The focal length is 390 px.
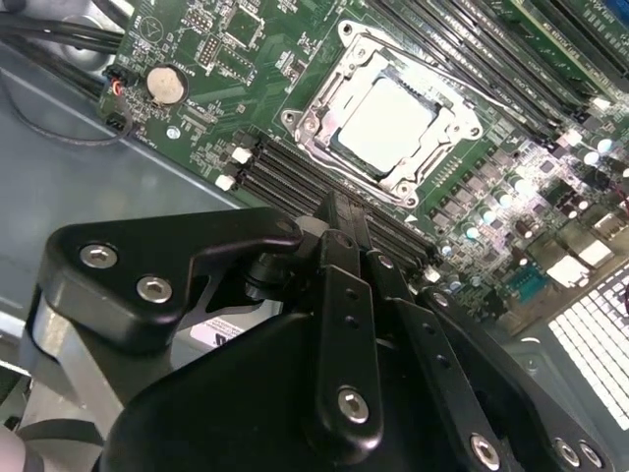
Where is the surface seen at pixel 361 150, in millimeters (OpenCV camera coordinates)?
(29, -49, 231)

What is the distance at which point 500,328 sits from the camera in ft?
0.926

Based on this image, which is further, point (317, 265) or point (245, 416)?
point (317, 265)

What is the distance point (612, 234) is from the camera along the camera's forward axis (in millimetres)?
248

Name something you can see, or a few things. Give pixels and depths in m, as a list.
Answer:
- green motherboard [247,59]: 0.214 m

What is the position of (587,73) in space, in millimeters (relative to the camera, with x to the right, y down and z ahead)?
(134, -79, 188)

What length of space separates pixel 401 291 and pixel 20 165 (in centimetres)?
24.6

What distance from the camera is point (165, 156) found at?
244mm

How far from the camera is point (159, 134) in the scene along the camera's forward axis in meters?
0.236

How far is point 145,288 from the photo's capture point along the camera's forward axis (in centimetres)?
7.0

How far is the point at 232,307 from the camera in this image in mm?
104

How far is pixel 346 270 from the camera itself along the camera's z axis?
10.7cm

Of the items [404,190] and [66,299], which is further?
[404,190]

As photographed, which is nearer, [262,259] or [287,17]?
[262,259]

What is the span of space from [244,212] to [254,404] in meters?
0.056

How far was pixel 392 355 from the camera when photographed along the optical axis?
0.089 meters

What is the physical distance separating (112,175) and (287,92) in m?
0.120

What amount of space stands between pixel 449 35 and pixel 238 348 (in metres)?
0.202
